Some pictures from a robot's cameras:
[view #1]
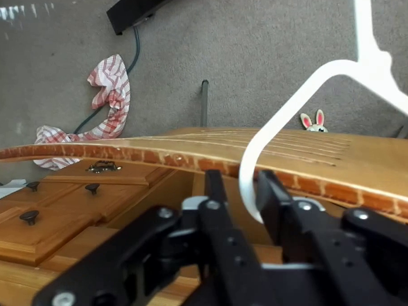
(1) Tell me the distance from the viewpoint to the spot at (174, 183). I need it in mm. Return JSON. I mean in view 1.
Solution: {"estimate_mm": 805}
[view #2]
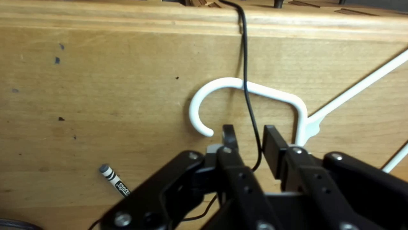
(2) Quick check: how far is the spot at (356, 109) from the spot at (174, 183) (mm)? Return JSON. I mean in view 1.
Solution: {"estimate_mm": 516}
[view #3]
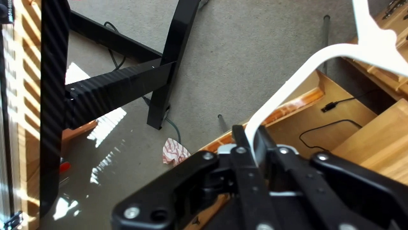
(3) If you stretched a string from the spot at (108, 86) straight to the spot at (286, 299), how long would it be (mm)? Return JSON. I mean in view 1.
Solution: {"estimate_mm": 1107}
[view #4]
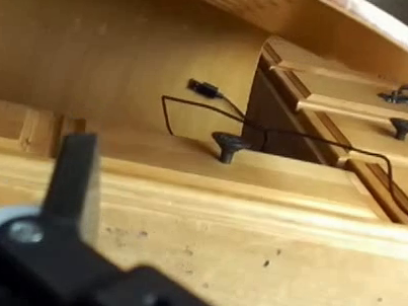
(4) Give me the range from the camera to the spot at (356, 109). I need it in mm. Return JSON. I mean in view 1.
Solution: {"estimate_mm": 903}
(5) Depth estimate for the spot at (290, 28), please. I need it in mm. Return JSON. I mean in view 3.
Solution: {"estimate_mm": 889}
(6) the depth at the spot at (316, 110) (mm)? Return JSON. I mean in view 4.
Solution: {"estimate_mm": 837}
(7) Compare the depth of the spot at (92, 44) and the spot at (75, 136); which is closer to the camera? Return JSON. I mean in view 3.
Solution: {"estimate": "spot at (92, 44)"}
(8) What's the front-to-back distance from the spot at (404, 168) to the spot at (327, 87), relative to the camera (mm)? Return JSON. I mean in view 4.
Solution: {"estimate_mm": 230}
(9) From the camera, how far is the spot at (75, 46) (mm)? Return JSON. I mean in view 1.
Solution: {"estimate_mm": 1164}
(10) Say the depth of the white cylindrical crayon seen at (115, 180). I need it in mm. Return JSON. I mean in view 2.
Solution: {"estimate_mm": 226}
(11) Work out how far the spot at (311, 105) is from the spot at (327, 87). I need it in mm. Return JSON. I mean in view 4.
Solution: {"estimate_mm": 79}
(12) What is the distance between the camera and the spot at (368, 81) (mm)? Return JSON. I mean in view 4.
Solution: {"estimate_mm": 1027}
